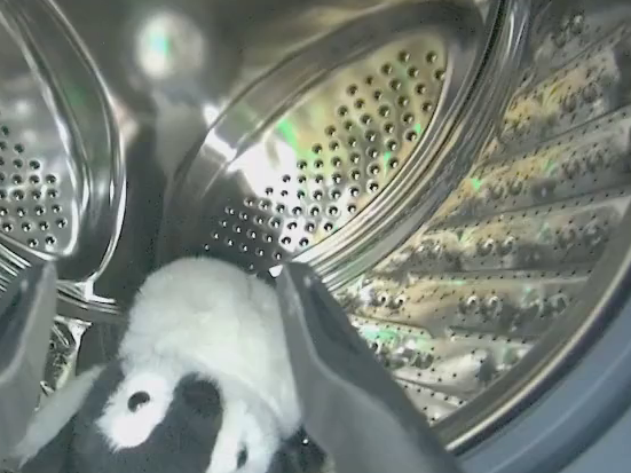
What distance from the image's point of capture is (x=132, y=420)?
0.30m

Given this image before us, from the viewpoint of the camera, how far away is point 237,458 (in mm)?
305

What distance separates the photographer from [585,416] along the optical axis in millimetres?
216

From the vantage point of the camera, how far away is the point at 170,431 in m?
0.30

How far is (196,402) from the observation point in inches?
12.48
